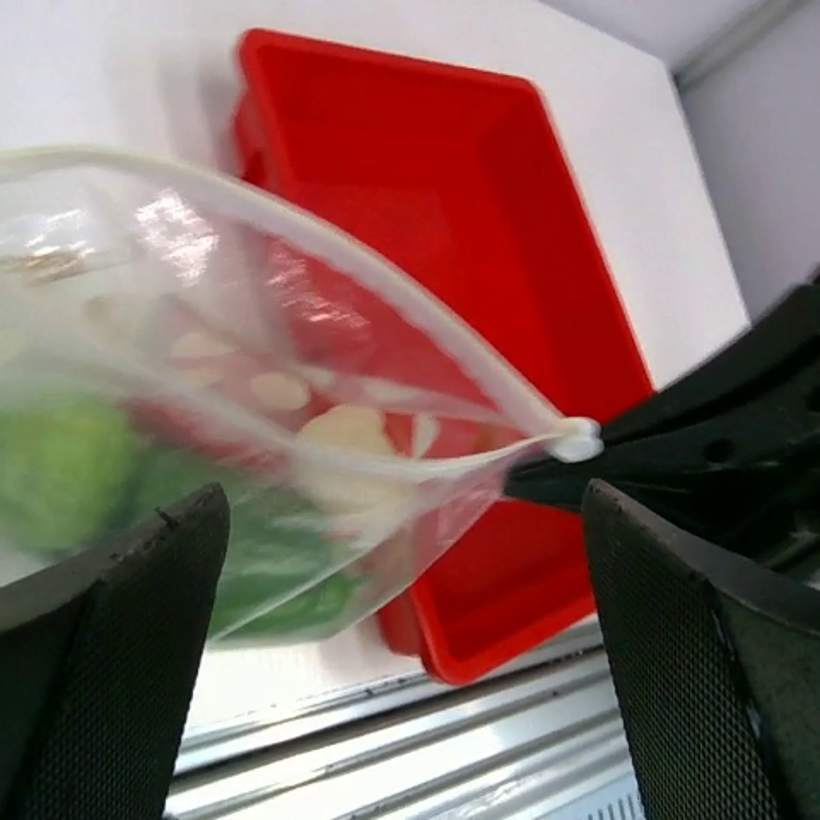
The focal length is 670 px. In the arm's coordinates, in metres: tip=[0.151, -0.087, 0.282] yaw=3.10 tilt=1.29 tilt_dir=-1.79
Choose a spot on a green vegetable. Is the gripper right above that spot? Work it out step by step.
Green vegetable: pixel (53, 462)
Spot straight below the gripper: (147, 596)
Gap right in the image ≈ -0.061 m
Gap up in the image ≈ 0.052 m
Image right, in the arm's axes = (cos(yaw), sin(yaw)) = (cos(3.10), sin(3.10)) = (-0.999, 0.042)
Image up, in the arm's axes = (-sin(yaw), cos(yaw)) = (-0.042, -0.999)
Move = gap right × image right + gap up × image up = -0.061 × (-0.999, 0.042) + 0.052 × (-0.042, -0.999) = (0.059, -0.055) m
Target = tip + move = (0.151, -0.087) + (0.059, -0.055) = (0.210, -0.142) m
Length of the move = √(0.059² + (-0.055)²) = 0.081 m
Lined up (within 0.02 m)? 0.081 ≥ 0.02, so no
